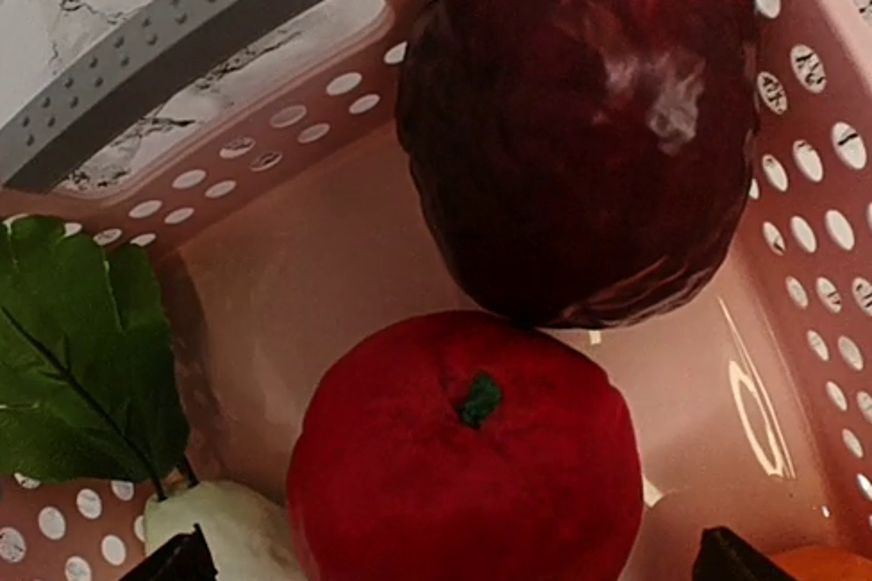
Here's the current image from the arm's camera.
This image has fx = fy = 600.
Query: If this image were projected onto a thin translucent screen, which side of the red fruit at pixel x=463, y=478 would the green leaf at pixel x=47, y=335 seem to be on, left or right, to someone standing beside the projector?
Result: left
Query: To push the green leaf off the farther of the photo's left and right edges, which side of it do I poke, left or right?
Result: left
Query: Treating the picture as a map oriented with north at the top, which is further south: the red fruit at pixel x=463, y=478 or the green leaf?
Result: the red fruit
